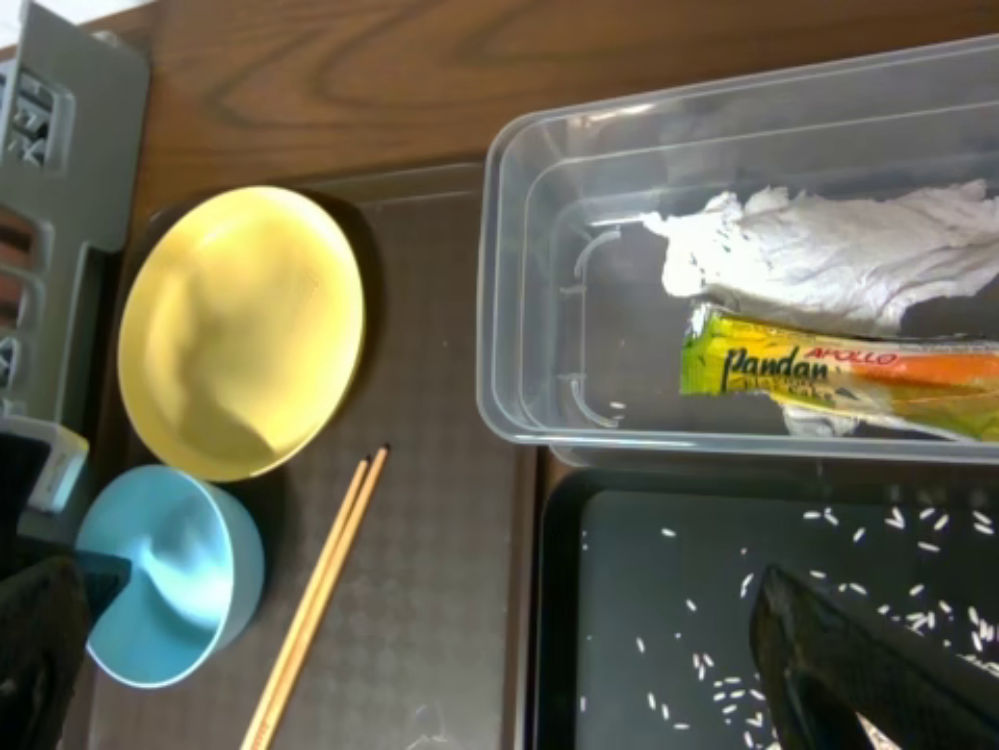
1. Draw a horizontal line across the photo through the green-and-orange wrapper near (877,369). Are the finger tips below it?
Yes.
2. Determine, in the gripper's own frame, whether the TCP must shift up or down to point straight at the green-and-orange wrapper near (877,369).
The gripper should go down.
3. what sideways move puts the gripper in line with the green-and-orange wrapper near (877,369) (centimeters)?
Around 19.0 centimeters to the right.
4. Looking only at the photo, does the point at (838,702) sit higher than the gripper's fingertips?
No.
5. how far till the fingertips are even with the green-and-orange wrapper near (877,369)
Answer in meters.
The green-and-orange wrapper near (877,369): 0.179 meters.
